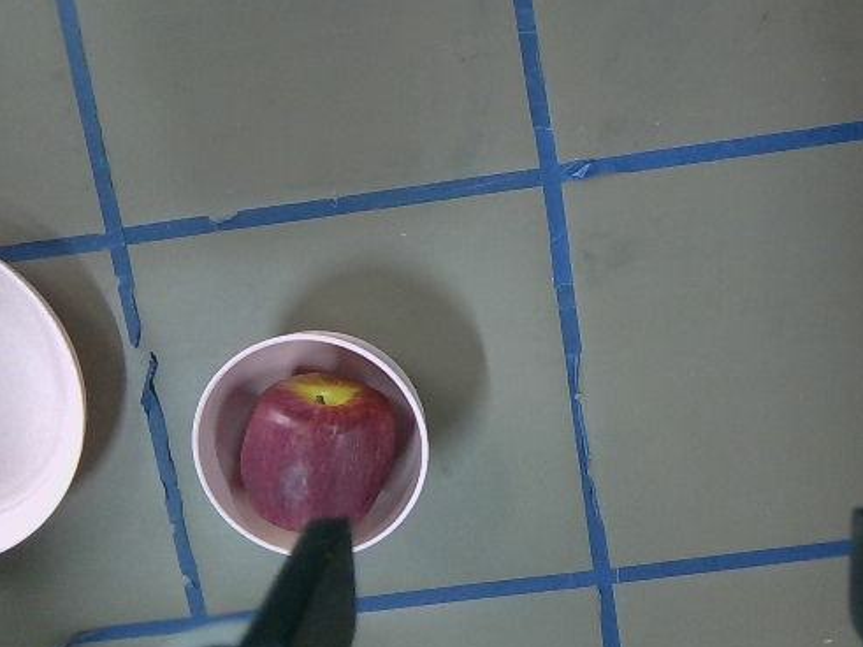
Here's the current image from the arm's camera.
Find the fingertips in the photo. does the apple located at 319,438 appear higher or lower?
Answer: higher
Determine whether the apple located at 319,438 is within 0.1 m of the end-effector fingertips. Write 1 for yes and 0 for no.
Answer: 0
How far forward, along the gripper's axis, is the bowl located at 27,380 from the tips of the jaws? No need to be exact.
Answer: 12 in
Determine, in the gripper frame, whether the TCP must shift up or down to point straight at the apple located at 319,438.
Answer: down
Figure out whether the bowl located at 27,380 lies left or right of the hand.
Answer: left
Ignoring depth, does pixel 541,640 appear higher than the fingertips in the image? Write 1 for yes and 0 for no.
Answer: 0
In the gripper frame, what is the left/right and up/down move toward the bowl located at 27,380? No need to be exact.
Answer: left 12 in, down 2 in
